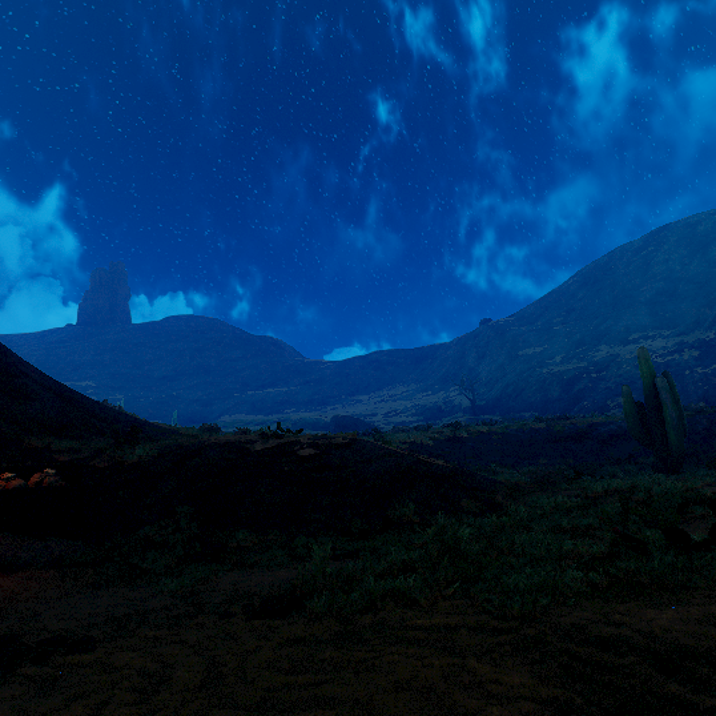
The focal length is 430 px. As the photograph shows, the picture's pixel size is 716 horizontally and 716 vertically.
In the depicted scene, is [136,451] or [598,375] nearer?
[136,451]

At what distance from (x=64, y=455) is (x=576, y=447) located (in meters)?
20.5

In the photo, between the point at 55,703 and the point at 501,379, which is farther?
the point at 501,379

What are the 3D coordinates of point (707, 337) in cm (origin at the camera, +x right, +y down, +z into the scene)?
(3622, -194, 4678)

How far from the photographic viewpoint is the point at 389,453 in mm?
9531

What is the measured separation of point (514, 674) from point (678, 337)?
62.9 m

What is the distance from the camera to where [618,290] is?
74.1m

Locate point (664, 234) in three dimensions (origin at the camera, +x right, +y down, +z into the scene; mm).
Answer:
(53736, -21302, 79660)

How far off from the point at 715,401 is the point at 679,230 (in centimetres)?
5424

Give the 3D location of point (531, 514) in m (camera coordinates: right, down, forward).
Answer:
(3.06, 2.79, 7.58)

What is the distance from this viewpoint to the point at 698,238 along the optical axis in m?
71.6

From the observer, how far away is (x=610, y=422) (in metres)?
22.4

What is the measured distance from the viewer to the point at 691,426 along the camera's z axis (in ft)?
67.4

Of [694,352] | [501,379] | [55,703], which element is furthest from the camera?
[501,379]

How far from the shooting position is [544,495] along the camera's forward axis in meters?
8.71

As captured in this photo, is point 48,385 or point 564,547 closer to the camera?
point 564,547

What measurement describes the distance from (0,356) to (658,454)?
19.5m

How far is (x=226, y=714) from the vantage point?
4.76 ft

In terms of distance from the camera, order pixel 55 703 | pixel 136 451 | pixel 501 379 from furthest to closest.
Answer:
pixel 501 379, pixel 136 451, pixel 55 703

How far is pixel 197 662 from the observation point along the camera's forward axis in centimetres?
203

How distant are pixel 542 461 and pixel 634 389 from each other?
30.1 metres

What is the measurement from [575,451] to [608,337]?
1928 inches

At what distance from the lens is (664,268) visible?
70.0 m
